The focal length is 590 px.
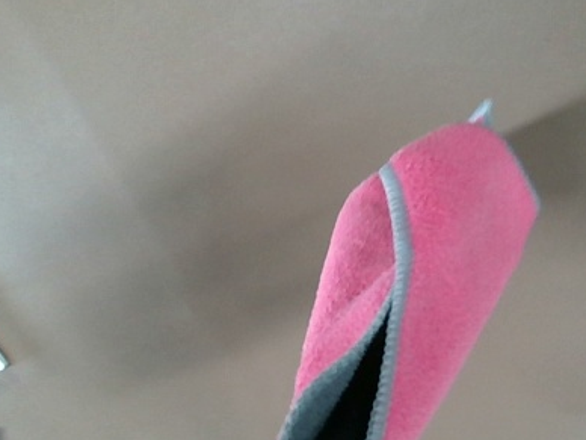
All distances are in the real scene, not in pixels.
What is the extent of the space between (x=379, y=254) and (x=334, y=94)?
373mm

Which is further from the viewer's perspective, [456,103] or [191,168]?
[191,168]

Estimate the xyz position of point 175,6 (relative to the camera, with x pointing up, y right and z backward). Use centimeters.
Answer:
(18.8, -10.3, -54.5)

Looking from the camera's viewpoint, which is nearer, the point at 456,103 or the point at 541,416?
the point at 456,103

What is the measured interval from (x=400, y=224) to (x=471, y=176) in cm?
3.2

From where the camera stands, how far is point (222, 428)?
29.67 inches

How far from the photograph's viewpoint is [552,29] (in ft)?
1.453

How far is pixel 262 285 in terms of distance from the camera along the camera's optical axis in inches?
25.04

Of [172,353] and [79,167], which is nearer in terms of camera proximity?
[79,167]

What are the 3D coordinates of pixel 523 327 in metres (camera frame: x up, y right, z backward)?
(-0.103, 0.222, -0.544)

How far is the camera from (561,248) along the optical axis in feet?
1.648

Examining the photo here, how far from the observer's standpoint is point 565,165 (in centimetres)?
47.5

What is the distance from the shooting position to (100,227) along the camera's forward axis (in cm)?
68.5

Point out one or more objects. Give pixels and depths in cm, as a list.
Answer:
- towel (417, 298): 15.0 cm

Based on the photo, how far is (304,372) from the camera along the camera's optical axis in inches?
6.03

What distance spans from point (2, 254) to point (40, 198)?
0.401ft

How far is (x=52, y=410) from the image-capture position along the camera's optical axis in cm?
87.2

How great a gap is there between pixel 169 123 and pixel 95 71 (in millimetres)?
89
